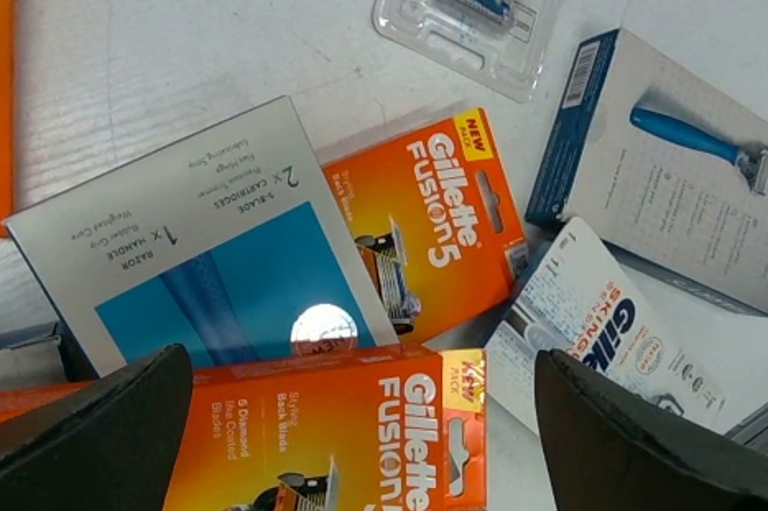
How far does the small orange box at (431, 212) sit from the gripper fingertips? approx 183 mm
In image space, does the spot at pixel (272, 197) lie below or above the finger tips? above
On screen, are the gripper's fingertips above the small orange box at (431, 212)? no
